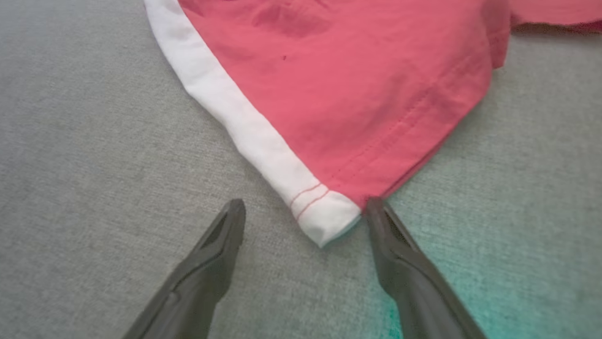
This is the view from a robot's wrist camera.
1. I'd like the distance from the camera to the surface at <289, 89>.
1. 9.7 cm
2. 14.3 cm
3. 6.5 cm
2
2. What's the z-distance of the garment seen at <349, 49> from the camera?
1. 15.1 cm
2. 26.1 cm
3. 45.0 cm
1
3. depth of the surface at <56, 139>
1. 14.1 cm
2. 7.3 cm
1
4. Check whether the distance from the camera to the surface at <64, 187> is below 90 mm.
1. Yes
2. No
2
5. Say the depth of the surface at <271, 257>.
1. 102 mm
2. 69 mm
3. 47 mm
1
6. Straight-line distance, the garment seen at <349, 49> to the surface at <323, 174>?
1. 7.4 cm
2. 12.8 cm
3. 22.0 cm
1
